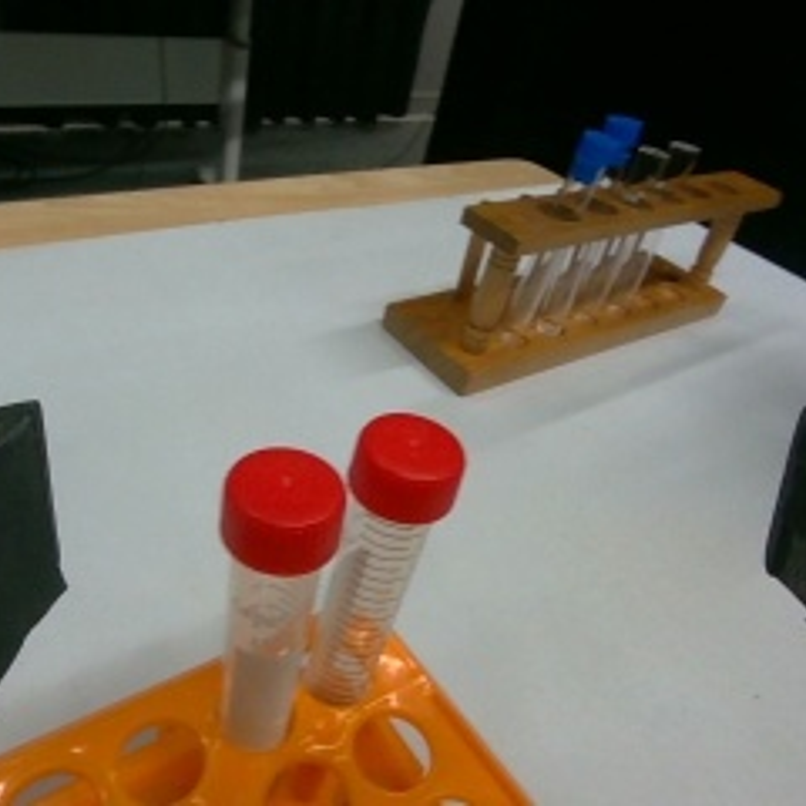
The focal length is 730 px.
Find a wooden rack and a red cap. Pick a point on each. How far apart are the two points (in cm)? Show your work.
Wooden rack: pixel (448, 327), depth ≈ 37.8 cm
Red cap: pixel (287, 495), depth ≈ 11.8 cm
Offset in the image plane ≈ 8.4 cm
Depth offset = 37.8 - 11.8 = 26.0 cm
Straight-line distance = √(offset in the image plane² + depth offset²) = √(8.4² + 26.0²) = 27.3 cm
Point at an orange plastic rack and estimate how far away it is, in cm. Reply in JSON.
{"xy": [384, 750], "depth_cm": 18.2}
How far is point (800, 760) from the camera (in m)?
0.23
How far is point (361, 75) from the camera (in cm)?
249.4
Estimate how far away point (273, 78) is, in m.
2.32
